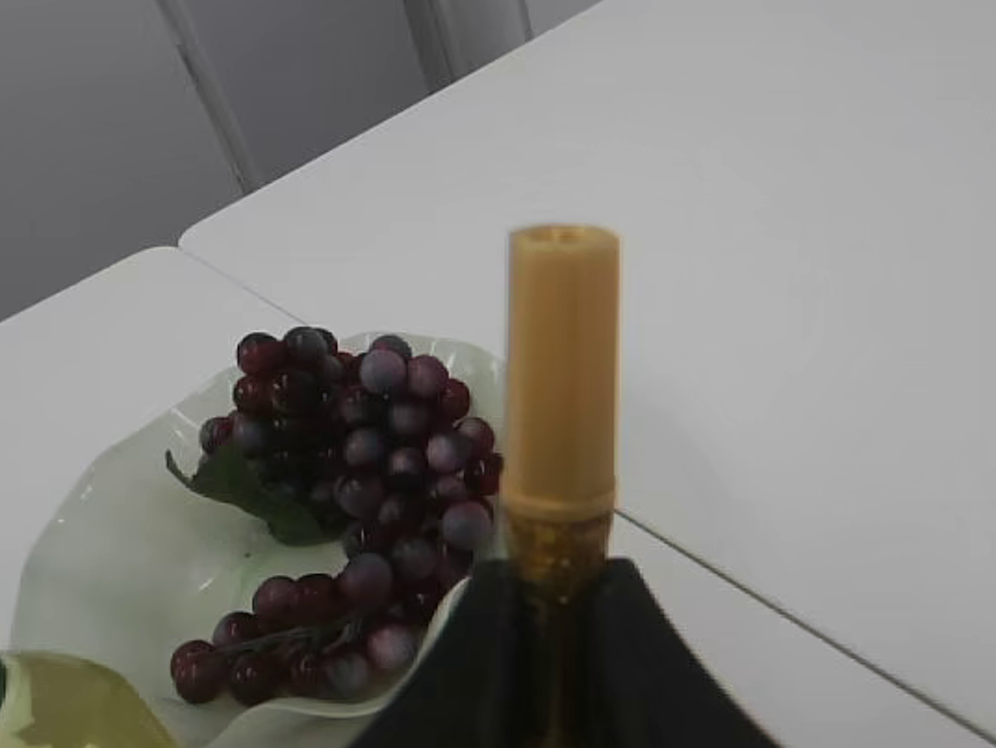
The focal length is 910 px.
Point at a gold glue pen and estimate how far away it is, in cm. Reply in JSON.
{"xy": [564, 268], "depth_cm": 9.5}
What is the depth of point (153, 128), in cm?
109.5
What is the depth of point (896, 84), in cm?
65.6
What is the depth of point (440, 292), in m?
0.573
